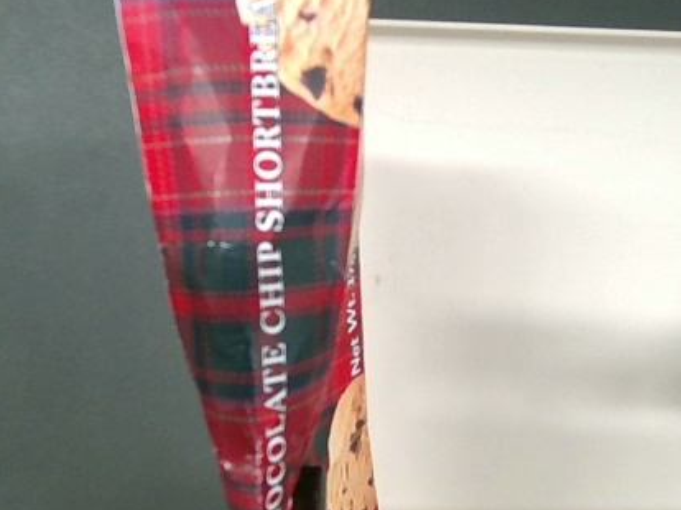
between the spot at pixel (655,257) and the spot at pixel (272,500) which is further from camera
the spot at pixel (655,257)
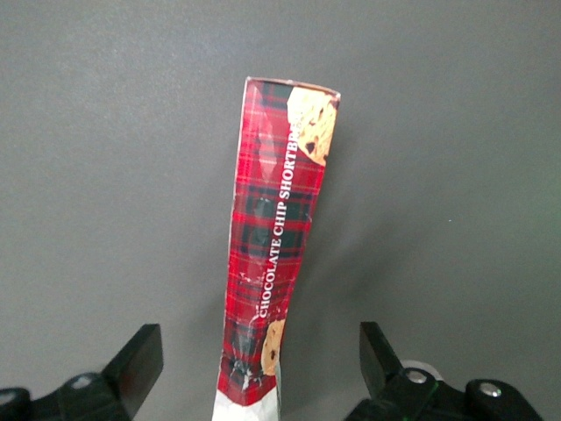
between the spot at pixel (127,353) and the spot at pixel (57,190) which is further from camera
the spot at pixel (57,190)
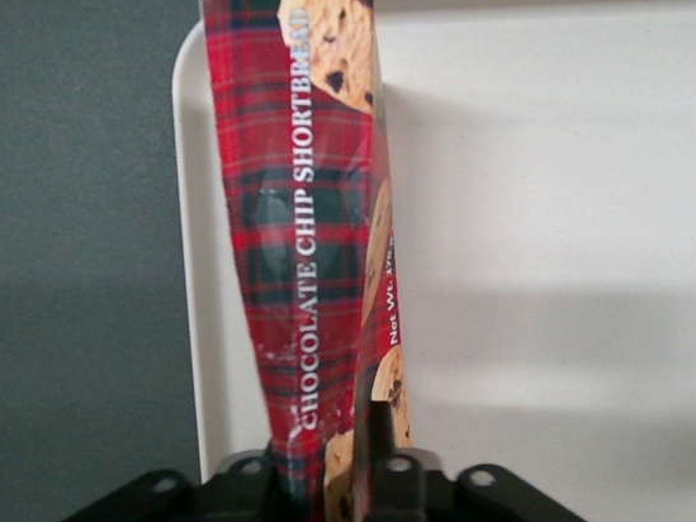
between the spot at pixel (431,449) and the spot at pixel (360,255) which is further from camera
the spot at pixel (431,449)
